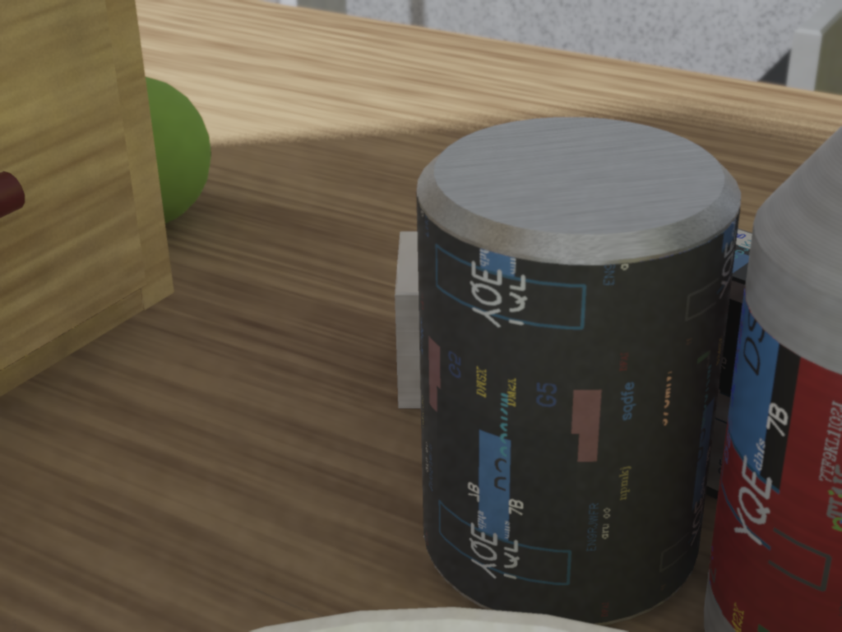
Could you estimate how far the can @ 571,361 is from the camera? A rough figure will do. around 272 millimeters
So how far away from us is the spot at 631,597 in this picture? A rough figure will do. around 309 millimeters
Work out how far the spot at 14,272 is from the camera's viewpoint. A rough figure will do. around 386 millimeters
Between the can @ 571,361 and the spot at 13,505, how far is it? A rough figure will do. around 180 millimeters
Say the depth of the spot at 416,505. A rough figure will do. around 359 millimeters
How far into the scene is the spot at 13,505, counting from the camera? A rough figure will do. around 362 millimeters
